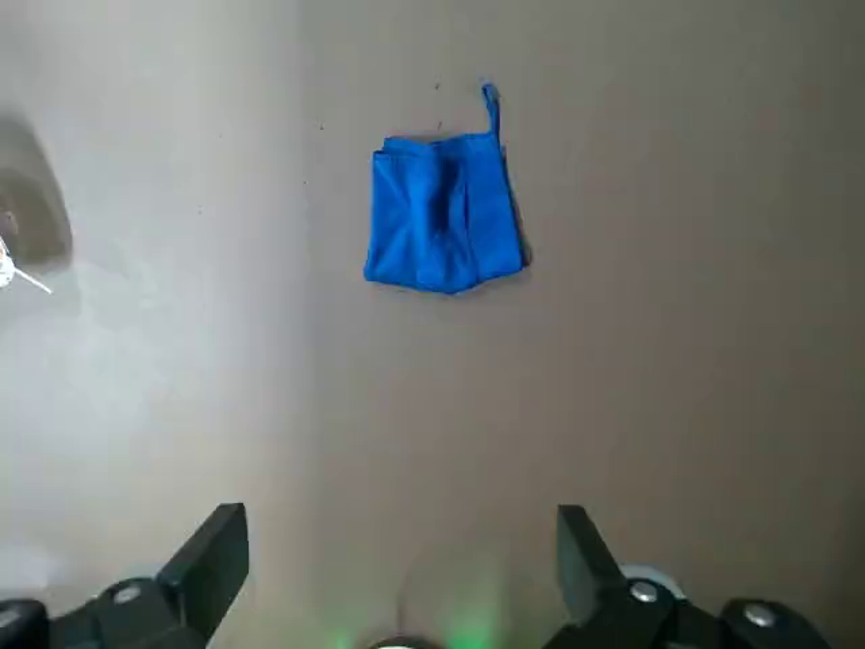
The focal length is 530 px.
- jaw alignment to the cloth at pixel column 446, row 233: 0.020 m right, then 0.105 m up
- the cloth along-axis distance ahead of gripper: 0.391 m
